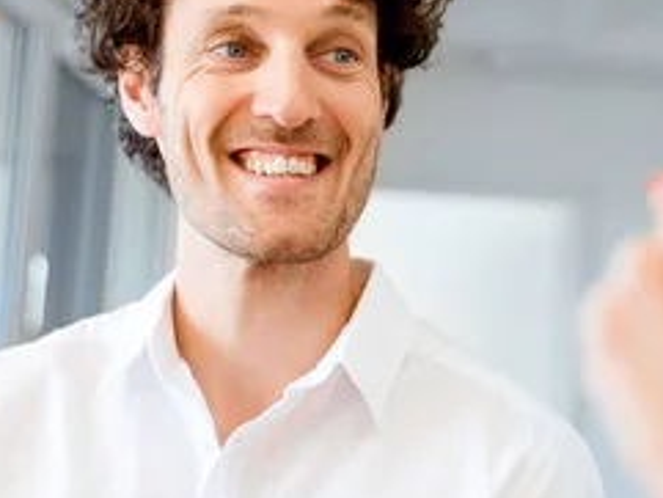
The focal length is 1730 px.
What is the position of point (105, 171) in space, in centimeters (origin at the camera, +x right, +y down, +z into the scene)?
(-69, -23, 539)

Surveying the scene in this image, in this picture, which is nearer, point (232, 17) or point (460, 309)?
point (232, 17)

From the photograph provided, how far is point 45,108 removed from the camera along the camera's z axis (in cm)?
465

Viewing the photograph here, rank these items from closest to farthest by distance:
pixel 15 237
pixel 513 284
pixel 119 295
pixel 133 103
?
1. pixel 133 103
2. pixel 15 237
3. pixel 119 295
4. pixel 513 284

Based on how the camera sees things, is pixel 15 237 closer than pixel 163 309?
No

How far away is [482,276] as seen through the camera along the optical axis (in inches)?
275

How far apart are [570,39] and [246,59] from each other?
4735 mm

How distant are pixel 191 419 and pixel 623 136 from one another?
539 cm

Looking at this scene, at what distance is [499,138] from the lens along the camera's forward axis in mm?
6655

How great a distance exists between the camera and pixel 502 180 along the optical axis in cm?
661

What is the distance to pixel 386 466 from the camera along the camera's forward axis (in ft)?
4.35

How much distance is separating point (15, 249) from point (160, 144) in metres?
2.96

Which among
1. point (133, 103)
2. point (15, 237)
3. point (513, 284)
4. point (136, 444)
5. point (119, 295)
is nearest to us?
point (136, 444)

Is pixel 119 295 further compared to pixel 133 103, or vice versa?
pixel 119 295

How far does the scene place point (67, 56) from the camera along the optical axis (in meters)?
4.74

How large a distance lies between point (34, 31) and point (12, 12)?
134 millimetres

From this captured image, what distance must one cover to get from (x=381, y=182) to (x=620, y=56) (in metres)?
1.10

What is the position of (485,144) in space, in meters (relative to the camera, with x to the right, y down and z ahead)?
(0.59, -0.40, 6.66)

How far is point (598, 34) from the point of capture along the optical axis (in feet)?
19.7

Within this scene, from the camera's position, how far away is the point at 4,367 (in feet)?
4.62

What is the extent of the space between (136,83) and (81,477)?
42 cm

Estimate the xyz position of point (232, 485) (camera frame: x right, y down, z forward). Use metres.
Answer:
(-0.07, 0.18, 1.30)

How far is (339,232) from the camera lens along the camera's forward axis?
4.59ft
